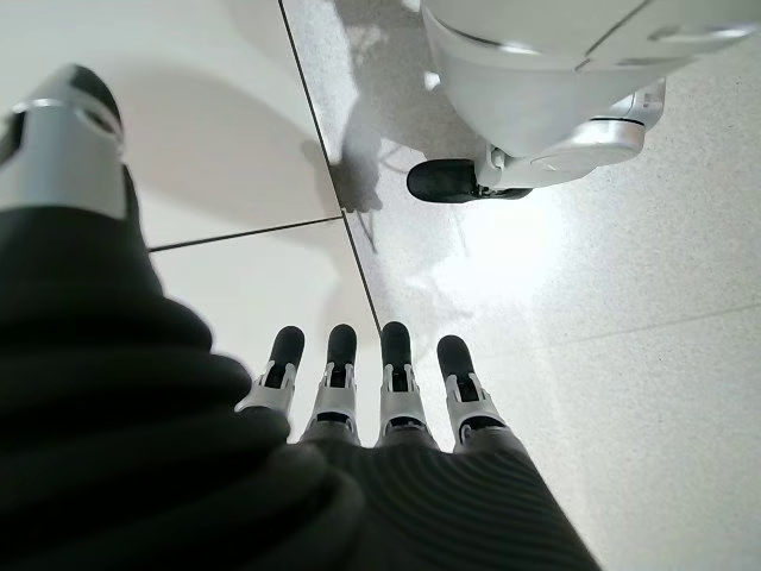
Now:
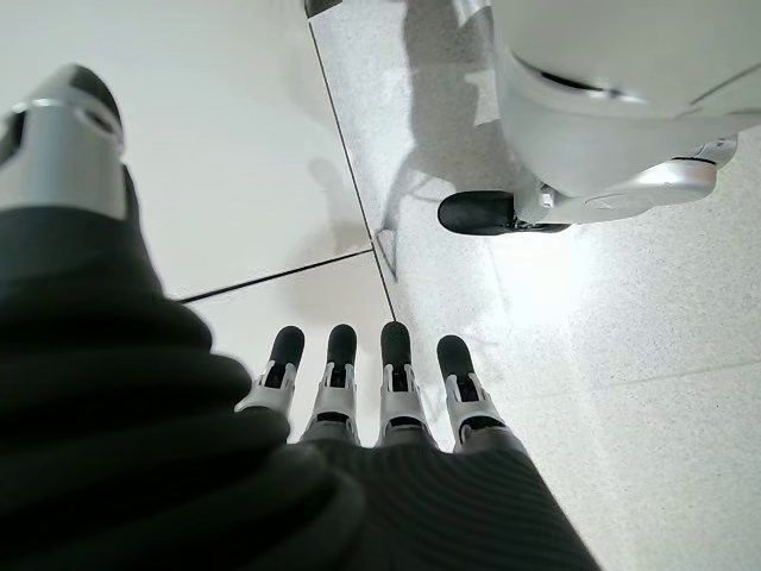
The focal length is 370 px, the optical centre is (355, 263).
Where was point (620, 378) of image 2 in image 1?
[573, 336]
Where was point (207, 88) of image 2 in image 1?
[161, 40]
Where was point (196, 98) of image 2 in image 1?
[149, 49]
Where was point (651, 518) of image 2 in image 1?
[599, 461]
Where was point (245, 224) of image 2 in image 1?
[206, 181]
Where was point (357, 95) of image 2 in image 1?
[325, 59]
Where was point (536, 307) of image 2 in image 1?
[499, 272]
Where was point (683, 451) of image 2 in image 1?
[628, 400]
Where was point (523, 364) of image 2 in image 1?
[486, 325]
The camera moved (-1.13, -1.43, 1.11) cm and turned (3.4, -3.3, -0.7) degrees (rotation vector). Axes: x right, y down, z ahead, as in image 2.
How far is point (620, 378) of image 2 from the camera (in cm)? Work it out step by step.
In image 1: (573, 336)
Lens distortion: too large to triangulate
Depth ≈ 56.3 cm
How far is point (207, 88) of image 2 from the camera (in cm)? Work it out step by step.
In image 1: (161, 40)
Lens distortion: too large to triangulate
Depth ≈ 24.9 cm
